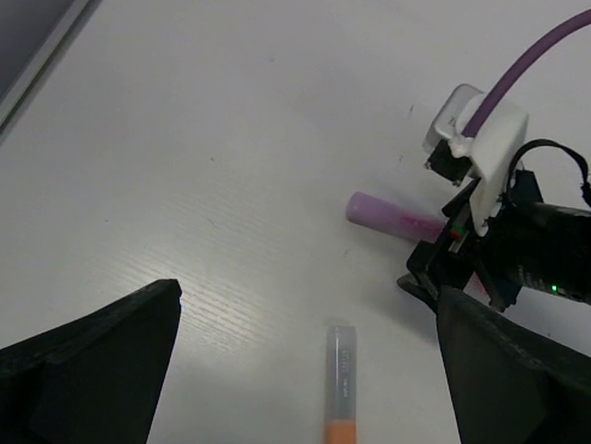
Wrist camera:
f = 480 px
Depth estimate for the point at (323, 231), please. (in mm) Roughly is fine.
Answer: 410
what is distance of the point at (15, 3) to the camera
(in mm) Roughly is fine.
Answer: 414
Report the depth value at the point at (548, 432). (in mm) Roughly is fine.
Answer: 70
